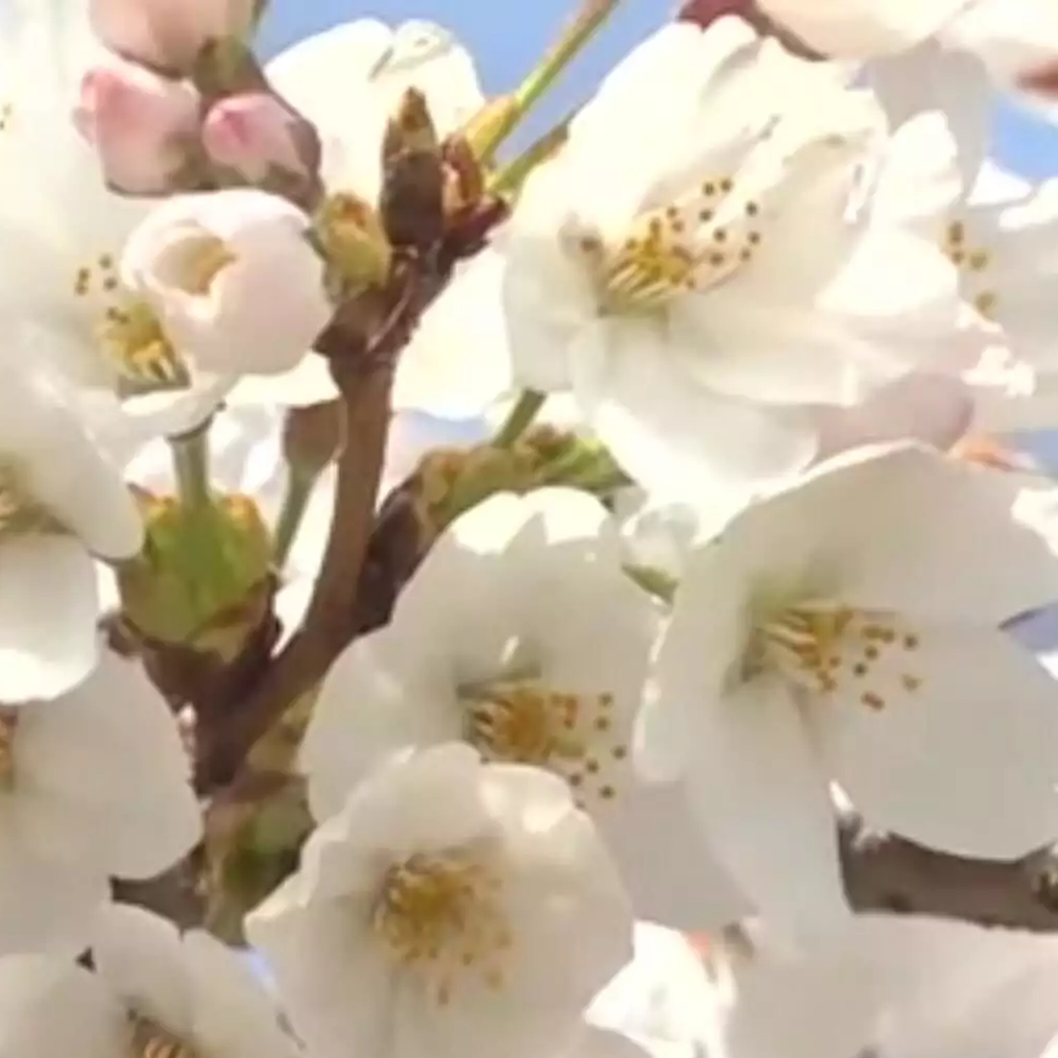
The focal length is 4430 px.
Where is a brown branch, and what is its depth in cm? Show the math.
Position in the image: (332, 573)
Opposite edges: (232, 780), (393, 351)
Apparent size = √((393 - 232)² + (780 - 351)²) = 458 px
Real size ≈ 3.2 cm
Depth = focal length × real size / apparent size = 4430 × 3.2 / 458 = 31.0 cm
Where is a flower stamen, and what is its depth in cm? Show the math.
Position in the image: (838, 654)
Opposite edges: (753, 639), (922, 675)
Apparent size = √((922 - 753)² + (675 - 639)²) = 173 px
Real size ≈ 1.2 cm
Depth = focal length × real size / apparent size = 4430 × 1.2 / 173 = 30.7 cm
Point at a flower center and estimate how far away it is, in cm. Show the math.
Position in the image: (676, 250)
Opposite edges: (597, 285), (763, 210)
Apparent size = √((763 - 597)² + (285 - 210)²) = 182 px
Real size ≈ 1.3 cm
Depth = focal length × real size / apparent size = 4430 × 1.3 / 182 = 31.6 cm
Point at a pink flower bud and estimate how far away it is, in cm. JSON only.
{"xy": [138, 125], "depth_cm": 30.1}
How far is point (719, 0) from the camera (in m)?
0.323
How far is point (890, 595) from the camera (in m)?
0.307
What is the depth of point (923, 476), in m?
0.295
